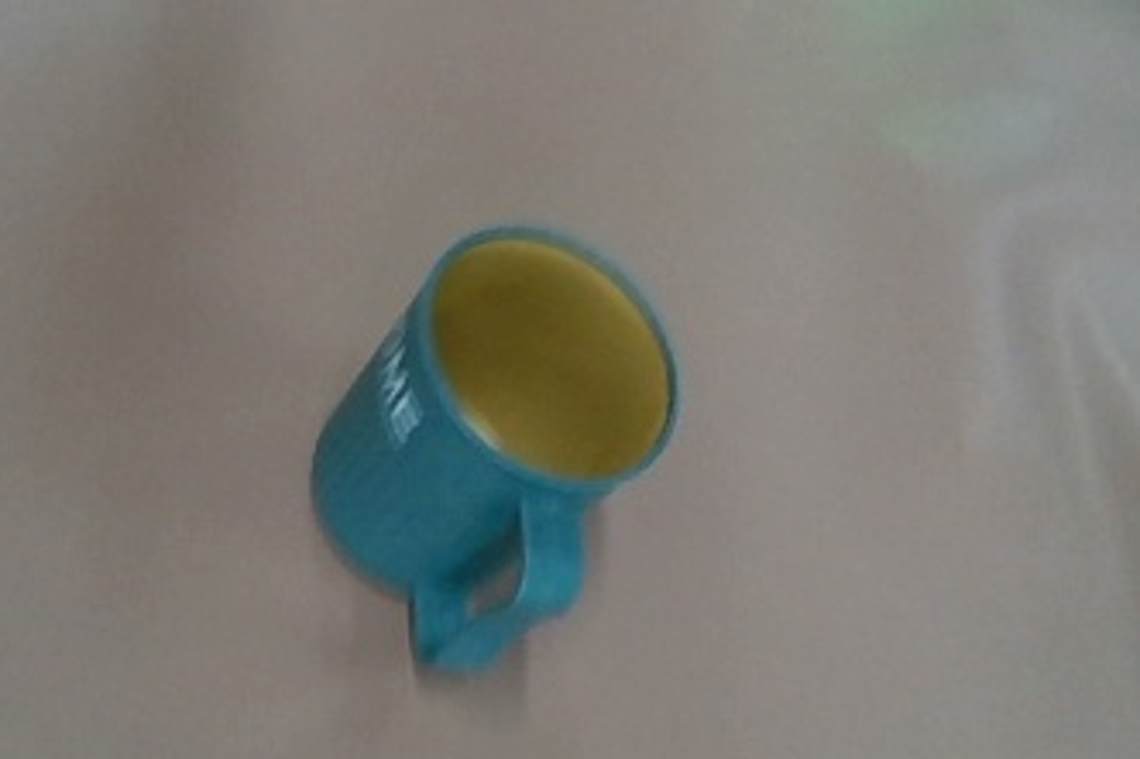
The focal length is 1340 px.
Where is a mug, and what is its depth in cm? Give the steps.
Location: (516, 396)
Edges: (396, 590), (616, 270)
Span in pixels = sqrt((616 - 396)**2 + (590 - 270)**2) = 388 px
Real span ~ 11.6 cm
Depth = focal length * real span / span in pixels = 1340 * 11.6 / 388 = 40.1 cm
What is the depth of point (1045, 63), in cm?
78.1
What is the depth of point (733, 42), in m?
0.647
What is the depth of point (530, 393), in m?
0.401
